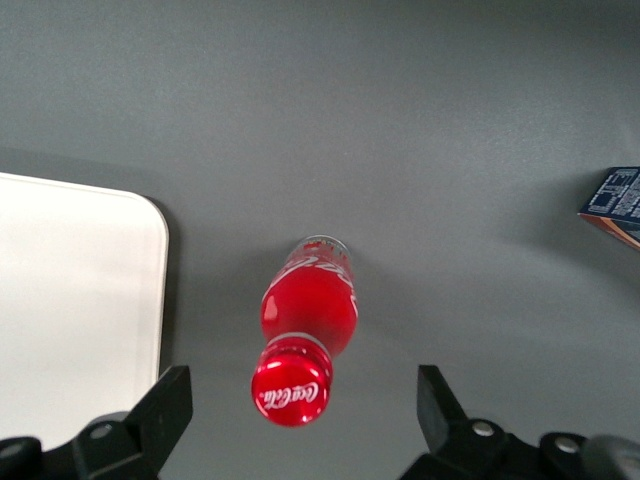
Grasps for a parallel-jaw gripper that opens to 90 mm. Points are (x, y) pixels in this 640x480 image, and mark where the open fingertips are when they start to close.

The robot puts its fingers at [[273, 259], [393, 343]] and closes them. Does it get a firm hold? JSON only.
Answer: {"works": false, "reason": "slips"}

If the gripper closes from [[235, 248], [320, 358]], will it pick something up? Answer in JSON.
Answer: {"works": false, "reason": "finger_hits_object"}

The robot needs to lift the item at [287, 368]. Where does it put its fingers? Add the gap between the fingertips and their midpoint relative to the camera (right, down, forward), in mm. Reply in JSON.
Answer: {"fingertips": [[237, 342], [355, 365]], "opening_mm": 50, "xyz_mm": [-12, 48, 162]}

